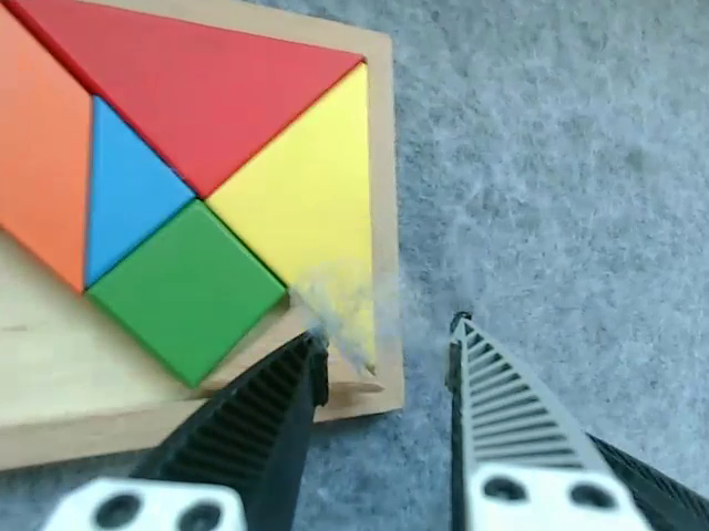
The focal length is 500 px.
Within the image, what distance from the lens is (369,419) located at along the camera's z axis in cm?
15.4

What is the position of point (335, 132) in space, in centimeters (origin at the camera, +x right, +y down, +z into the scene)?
(-0.6, -4.0, 14.9)

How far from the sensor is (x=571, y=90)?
0.687 ft

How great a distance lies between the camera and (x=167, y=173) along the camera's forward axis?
12.6 centimetres

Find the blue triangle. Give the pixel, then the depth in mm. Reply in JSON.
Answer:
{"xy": [127, 188], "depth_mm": 122}

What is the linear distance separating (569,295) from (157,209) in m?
0.154

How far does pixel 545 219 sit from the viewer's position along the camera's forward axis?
19.5cm

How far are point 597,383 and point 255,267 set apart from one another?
0.146 m

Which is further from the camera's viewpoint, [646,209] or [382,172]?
[646,209]

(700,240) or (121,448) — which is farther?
(700,240)

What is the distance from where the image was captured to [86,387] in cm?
12.0

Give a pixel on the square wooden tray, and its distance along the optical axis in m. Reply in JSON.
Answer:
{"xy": [379, 166], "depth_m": 0.155}

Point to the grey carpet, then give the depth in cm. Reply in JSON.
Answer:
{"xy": [554, 166], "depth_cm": 20.1}

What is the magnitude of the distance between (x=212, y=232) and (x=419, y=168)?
7.7 centimetres

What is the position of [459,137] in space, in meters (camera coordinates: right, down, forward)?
(0.038, -0.047, 0.181)

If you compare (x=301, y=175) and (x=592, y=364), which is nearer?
(x=301, y=175)

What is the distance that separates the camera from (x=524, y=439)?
0.087 metres

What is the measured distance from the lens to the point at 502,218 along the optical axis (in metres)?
0.186

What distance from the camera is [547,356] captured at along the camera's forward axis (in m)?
0.188

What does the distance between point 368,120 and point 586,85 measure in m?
0.115
